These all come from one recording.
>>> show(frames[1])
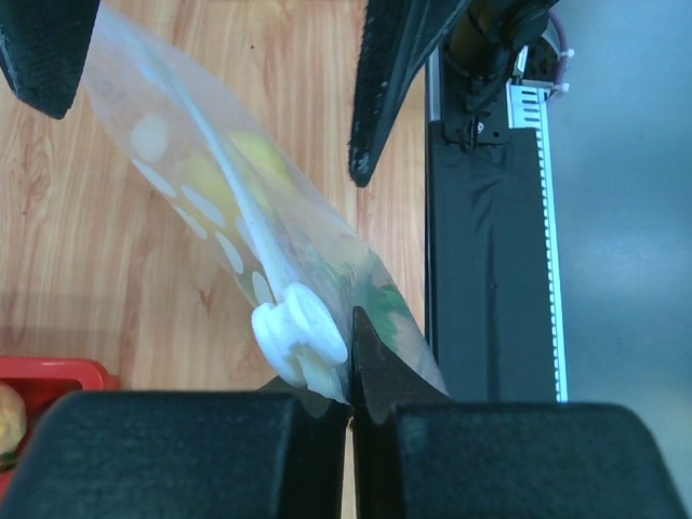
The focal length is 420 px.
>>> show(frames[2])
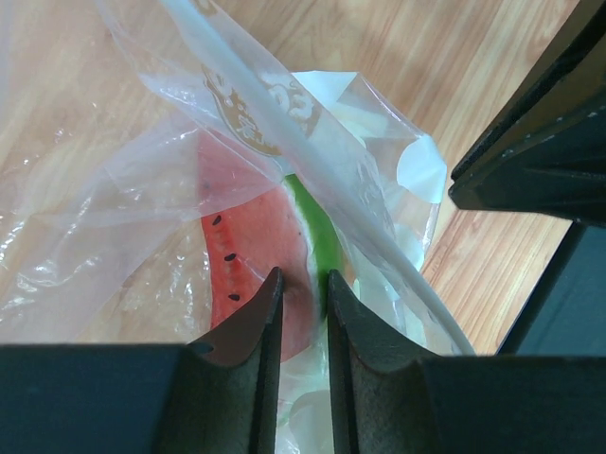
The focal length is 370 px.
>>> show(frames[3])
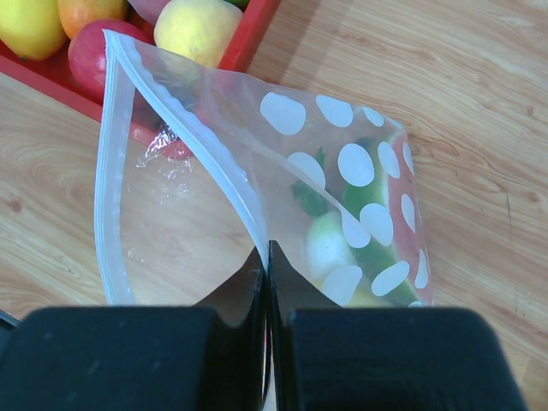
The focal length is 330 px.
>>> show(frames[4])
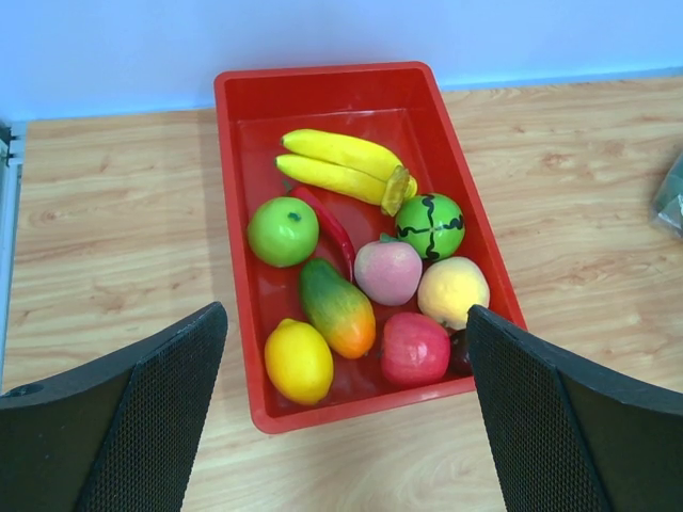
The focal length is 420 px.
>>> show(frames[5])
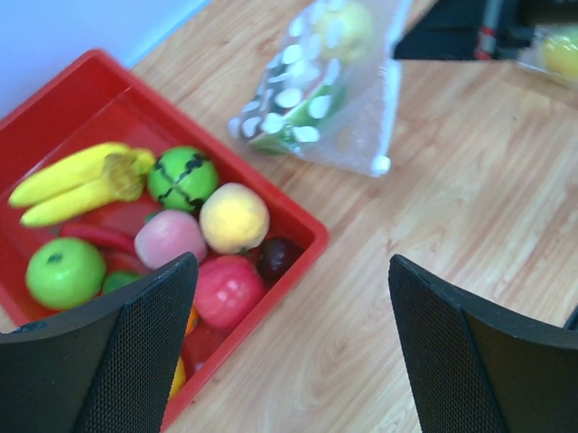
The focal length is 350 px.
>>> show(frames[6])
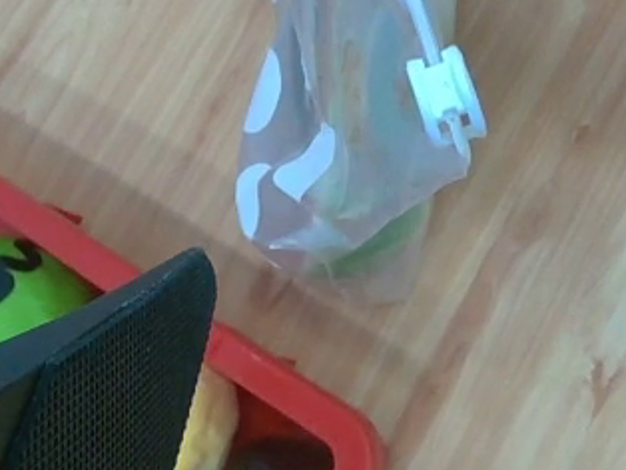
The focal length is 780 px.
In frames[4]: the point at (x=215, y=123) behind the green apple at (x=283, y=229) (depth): 0.139 m
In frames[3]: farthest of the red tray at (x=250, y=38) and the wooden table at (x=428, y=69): the wooden table
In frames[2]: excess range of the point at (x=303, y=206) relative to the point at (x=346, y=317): 0.045 m
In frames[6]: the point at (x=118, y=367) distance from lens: 0.114 m
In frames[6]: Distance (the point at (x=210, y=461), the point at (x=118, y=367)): 0.222 m
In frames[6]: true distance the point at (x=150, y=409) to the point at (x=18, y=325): 0.240 m
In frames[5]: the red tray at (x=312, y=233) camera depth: 0.378 m
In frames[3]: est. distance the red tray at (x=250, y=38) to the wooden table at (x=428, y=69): 0.182 m
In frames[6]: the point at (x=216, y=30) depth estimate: 0.433 m
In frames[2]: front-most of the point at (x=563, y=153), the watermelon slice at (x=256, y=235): the point at (x=563, y=153)
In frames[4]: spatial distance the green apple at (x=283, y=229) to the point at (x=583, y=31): 0.578 m
